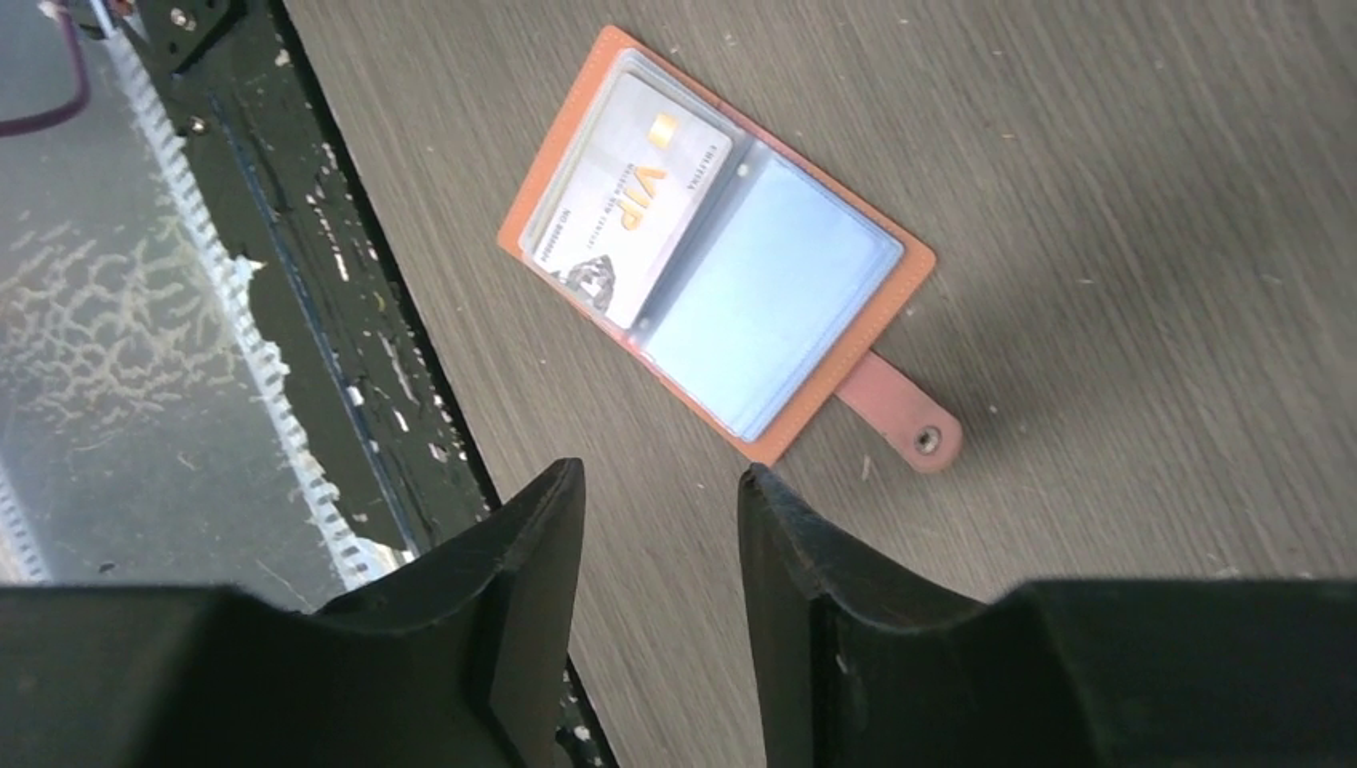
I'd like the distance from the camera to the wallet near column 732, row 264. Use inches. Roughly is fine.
10 in.
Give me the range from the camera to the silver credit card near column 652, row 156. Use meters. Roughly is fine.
0.27 m.
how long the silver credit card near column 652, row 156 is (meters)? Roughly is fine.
0.08 m.
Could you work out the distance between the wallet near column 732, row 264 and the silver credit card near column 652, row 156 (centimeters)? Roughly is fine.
5 cm.
